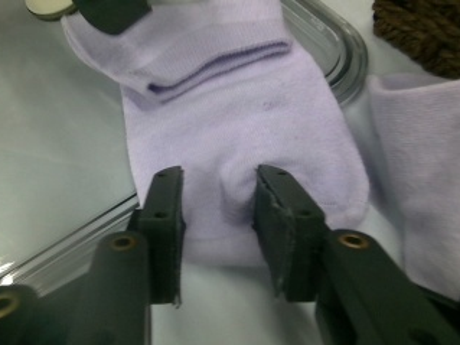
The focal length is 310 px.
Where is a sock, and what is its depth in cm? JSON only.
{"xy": [247, 119], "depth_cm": 10.3}
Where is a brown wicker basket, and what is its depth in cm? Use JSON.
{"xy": [441, 31], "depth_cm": 11.3}
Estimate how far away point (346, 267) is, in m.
0.058
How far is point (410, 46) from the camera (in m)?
0.127
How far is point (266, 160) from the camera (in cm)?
9.7
